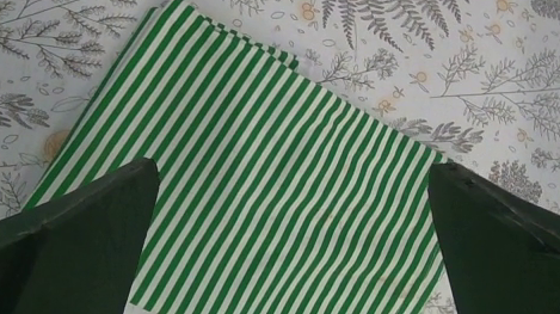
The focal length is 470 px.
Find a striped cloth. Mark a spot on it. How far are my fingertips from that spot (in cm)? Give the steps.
Where the fingertips would meet: at (290, 170), depth ≈ 14.9 cm
Striped cloth: at (290, 250), depth ≈ 32.7 cm
Forward = object depth − fingertip depth = 32.7 − 14.9 = 17.8 cm
Right of the fingertips ≈ -0.5 cm
Down from the fingertips ≈ 7.8 cm
Distance = √(forward² + right² + down²) = √(17.8² + (-0.5)² + 7.8²) = 19.4 cm
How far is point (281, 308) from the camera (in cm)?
32.5
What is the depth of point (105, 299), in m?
0.111
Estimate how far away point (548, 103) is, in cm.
41.4
